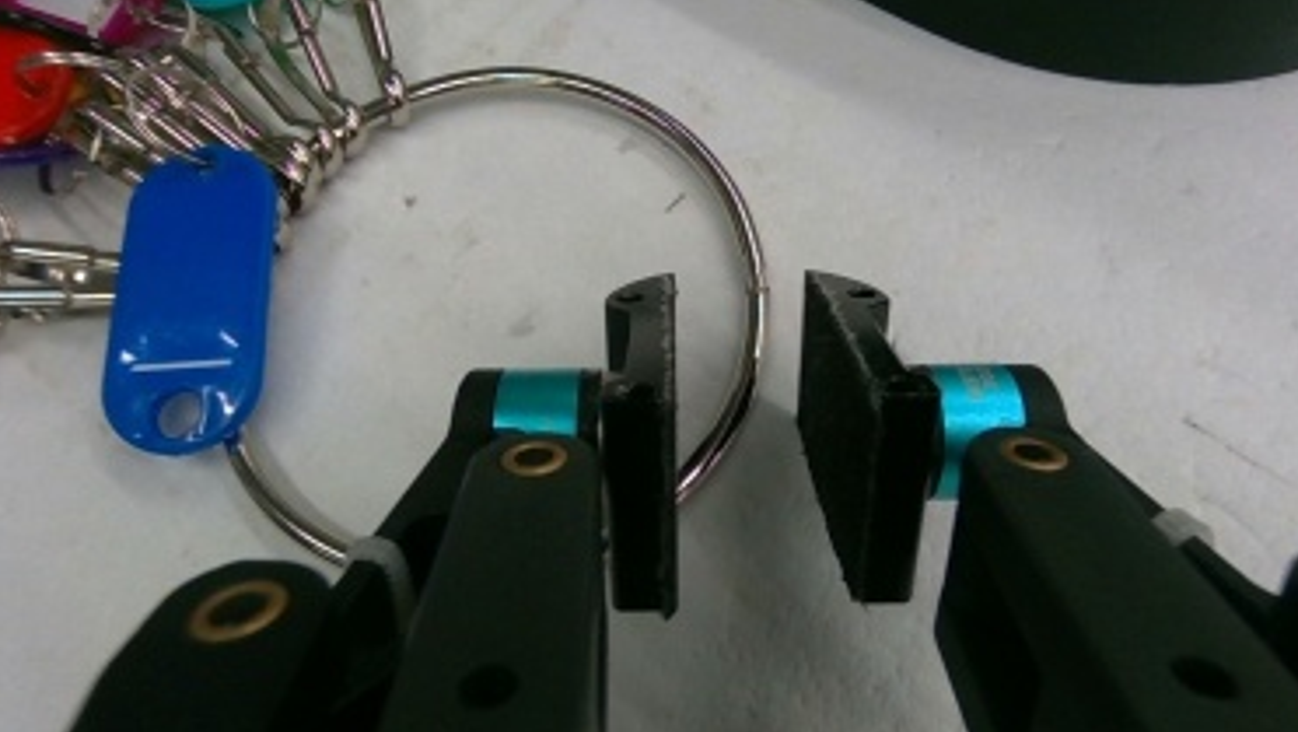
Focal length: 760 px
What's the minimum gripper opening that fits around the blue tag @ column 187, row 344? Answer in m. 0.021
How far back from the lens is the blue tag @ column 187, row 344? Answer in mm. 104
